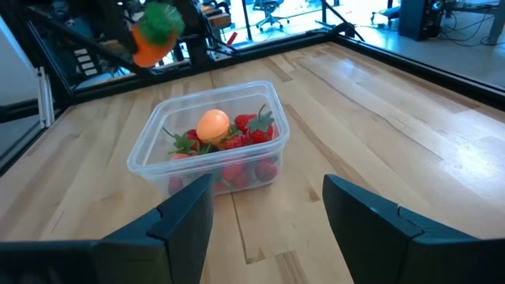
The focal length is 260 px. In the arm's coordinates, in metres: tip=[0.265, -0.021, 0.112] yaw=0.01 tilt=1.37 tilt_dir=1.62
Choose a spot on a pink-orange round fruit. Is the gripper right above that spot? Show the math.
Pink-orange round fruit: pixel (213, 125)
Spot straight below the gripper: below the picture
Error right in the picture ≈ -0.068 m
Error up in the picture ≈ 0.181 m
Picture right, in the arm's axes = (cos(yaw), sin(yaw)) = (cos(0.01), sin(0.01)) = (1.000, 0.010)
Picture up, in the arm's axes = (-sin(yaw), cos(yaw)) = (-0.010, 1.000)
Move = error right × picture right + error up × picture up = -0.068 × (1.000, 0.010) + 0.181 × (-0.010, 1.000) = (-0.070, 0.180) m
Target = tip + move = (0.265, -0.021) + (-0.070, 0.180) = (0.195, 0.159) m
Distance to move = √((-0.070)² + 0.180²) = 0.193 m
Lined up (within 0.02 m)? 0.193 ≥ 0.02, so no
